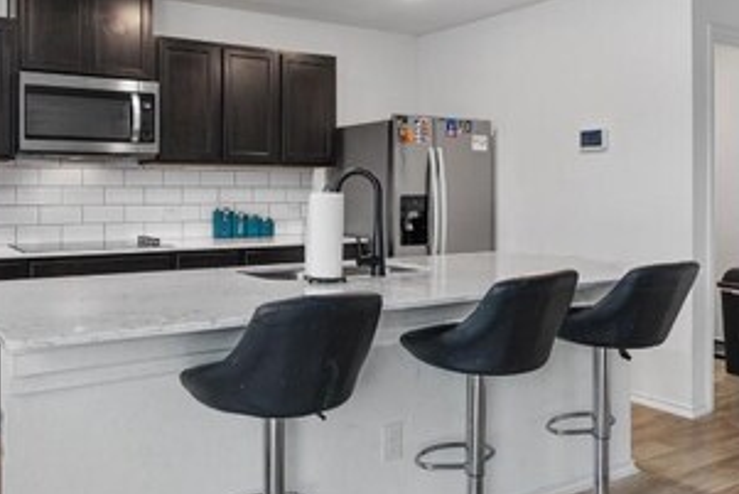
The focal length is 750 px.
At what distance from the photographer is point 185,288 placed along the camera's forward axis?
230cm

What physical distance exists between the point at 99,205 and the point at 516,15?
2966 mm

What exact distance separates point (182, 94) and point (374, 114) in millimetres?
1727

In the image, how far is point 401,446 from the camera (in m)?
2.59

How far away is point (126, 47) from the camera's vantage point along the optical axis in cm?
409

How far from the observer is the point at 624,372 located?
3195mm

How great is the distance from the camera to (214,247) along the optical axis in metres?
4.37

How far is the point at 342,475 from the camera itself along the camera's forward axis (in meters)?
2.46

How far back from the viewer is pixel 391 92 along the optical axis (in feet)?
18.9

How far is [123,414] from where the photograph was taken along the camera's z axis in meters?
2.01

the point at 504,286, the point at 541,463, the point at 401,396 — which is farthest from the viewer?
the point at 541,463

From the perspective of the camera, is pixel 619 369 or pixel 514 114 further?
pixel 514 114

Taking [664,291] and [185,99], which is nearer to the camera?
[664,291]

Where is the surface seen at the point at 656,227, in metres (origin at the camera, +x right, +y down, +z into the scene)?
(1.54, -0.11, 4.20)

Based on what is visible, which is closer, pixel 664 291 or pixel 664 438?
pixel 664 291

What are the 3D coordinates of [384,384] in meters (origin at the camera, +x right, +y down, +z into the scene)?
(0.04, 0.45, 2.53)

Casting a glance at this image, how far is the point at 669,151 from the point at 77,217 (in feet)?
11.1

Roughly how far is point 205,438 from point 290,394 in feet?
1.69

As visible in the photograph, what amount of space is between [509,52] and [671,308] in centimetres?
283

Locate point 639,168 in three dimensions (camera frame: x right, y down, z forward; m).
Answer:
(1.49, -0.44, 4.27)

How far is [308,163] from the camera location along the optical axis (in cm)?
505

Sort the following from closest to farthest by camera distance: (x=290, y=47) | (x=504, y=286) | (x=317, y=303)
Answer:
(x=317, y=303)
(x=504, y=286)
(x=290, y=47)

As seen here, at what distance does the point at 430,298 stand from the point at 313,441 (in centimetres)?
59
